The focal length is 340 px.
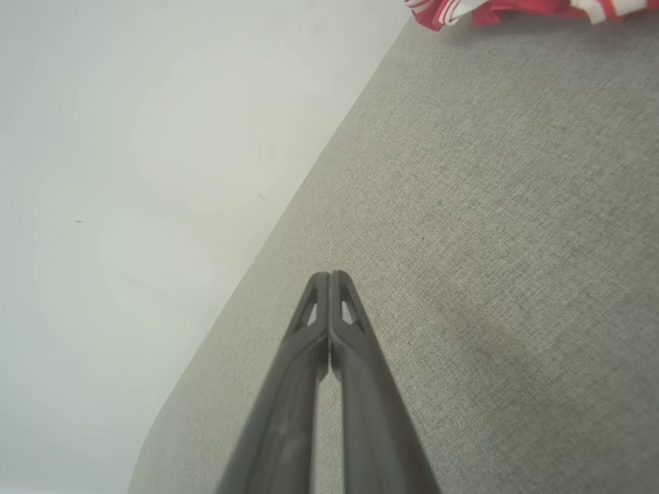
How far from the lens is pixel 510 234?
0.158 m

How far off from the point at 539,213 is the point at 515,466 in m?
0.107

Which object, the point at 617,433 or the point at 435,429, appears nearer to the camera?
the point at 617,433

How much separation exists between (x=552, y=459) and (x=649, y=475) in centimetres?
2.8

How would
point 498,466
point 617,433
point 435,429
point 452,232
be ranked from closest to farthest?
point 617,433 → point 498,466 → point 435,429 → point 452,232

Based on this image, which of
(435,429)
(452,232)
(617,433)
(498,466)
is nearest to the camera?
(617,433)

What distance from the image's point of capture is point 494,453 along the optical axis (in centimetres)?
12.2

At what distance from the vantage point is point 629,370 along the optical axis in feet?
0.333

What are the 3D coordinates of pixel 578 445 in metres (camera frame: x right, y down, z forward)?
(0.084, 0.067, 0.103)

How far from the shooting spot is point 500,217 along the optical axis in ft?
0.548

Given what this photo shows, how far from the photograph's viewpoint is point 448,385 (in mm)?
150

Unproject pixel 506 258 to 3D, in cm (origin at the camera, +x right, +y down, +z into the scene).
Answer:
(8.3, 0.5, 15.4)

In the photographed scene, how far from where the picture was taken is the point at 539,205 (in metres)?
0.153

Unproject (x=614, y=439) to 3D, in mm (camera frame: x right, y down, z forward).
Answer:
(91, 61, 97)

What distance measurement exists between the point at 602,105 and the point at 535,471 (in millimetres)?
159

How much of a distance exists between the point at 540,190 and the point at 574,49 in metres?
0.087

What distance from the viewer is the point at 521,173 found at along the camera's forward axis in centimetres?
16.9

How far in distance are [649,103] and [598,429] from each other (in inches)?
5.17

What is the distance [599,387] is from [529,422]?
0.090 ft

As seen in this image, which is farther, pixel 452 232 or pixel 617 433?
pixel 452 232

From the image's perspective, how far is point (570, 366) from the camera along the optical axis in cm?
11.5

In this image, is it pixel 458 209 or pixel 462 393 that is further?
pixel 458 209

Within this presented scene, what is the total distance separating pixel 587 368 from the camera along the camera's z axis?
111mm
